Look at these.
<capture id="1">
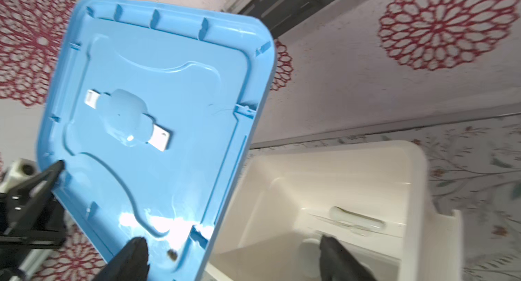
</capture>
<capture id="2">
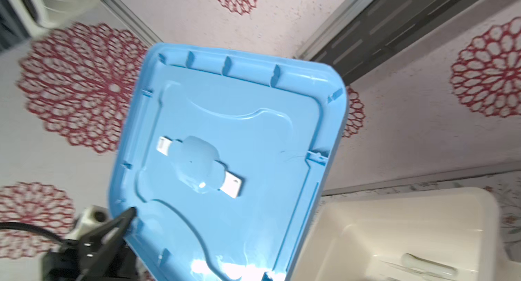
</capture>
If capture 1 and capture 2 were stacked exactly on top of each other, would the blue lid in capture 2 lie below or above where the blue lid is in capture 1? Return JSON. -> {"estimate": "below"}
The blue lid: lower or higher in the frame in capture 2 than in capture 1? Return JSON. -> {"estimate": "lower"}
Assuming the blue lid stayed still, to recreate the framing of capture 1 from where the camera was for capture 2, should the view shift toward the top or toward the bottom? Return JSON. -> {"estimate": "toward the bottom"}
